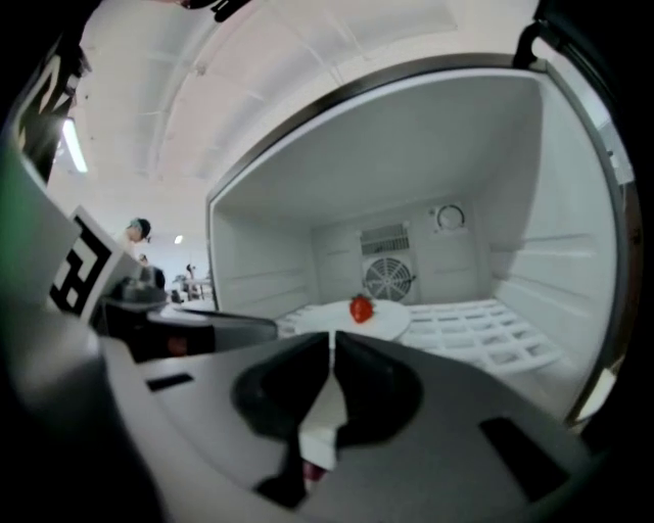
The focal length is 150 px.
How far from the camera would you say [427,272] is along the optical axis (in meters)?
0.231

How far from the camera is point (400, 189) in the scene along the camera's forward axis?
0.192 metres

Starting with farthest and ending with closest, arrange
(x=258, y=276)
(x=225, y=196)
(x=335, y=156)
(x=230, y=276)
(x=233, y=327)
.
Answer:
(x=258, y=276) → (x=230, y=276) → (x=225, y=196) → (x=335, y=156) → (x=233, y=327)

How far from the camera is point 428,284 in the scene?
23.0cm

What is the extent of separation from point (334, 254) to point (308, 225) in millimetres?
84

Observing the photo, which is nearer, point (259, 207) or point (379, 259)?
point (259, 207)

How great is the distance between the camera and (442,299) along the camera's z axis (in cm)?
21.9

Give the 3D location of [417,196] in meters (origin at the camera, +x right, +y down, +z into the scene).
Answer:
(0.136, -0.097, 0.212)

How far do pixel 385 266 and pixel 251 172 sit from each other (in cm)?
24.0

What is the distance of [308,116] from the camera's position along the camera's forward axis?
3.53 inches

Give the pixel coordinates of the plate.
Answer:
[349, 323]

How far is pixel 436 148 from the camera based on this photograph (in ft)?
0.354

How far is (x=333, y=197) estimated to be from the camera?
20.9 centimetres

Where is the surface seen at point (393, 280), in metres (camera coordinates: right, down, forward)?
(0.110, 0.038, 0.253)

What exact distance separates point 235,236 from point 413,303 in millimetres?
308

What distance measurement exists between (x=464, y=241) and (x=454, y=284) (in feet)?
0.234

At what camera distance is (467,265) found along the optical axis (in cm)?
19.8

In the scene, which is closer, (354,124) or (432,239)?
(354,124)
